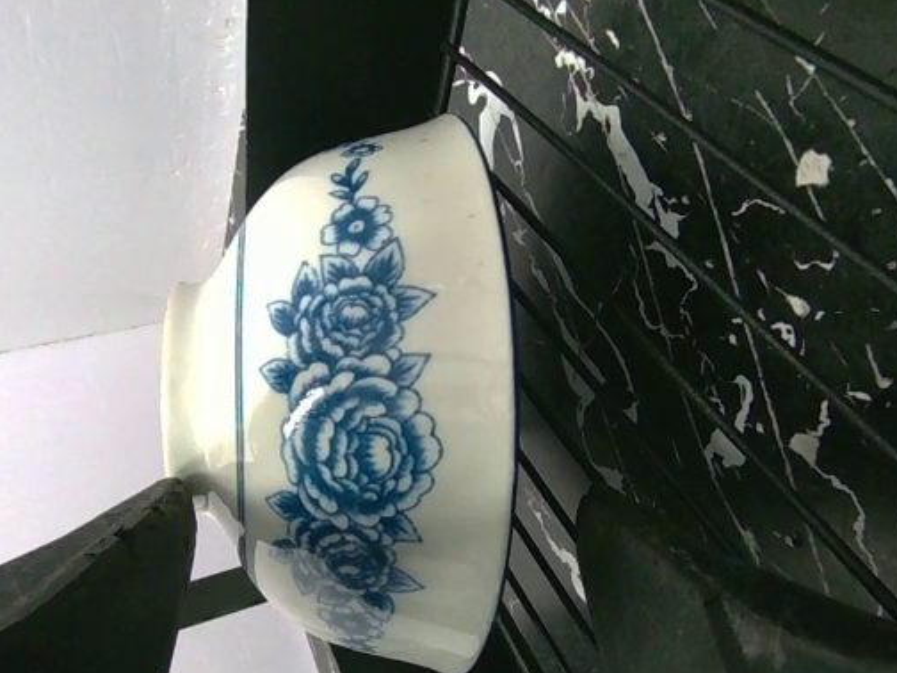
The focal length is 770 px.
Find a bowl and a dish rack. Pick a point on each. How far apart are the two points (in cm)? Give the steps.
Bowl: pixel (339, 344), depth ~ 12.1 cm
Dish rack: pixel (832, 170), depth ~ 12.5 cm
Offset across the image ~ 8.5 cm
Depth offset = 12.5 - 12.1 = 0.4 cm
Distance = sqrt(offset across the image**2 + depth offset**2) = sqrt(8.5**2 + 0.4**2) = 8.5 cm
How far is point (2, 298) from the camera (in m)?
0.539
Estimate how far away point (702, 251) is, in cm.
15.4
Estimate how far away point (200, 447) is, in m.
0.135
